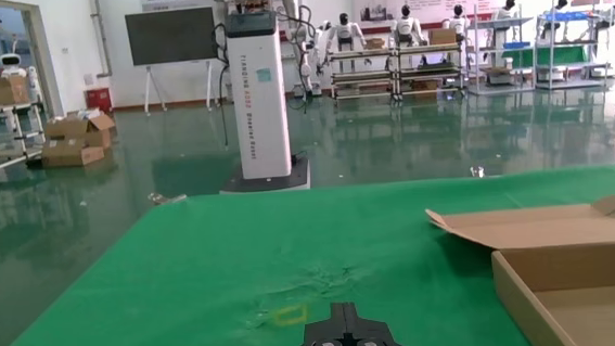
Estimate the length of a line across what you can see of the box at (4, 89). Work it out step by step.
Physical size ≈ 28.8 cm
Edges: (4, 77), (6, 104)
Size in the image = √((6 − 4)² + (104 − 77)²) = 27 px
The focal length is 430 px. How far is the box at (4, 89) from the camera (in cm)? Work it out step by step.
Distance = focal length × physical size / size in the image = 430 × 28.8 / 27 = 458.7 cm
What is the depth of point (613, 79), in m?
6.010
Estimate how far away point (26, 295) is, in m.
2.220
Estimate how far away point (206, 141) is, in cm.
483.7
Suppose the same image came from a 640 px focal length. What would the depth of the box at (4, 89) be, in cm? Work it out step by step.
Distance = focal length × physical size / size in the image = 640 × 28.8 / 27 = 682.7 cm
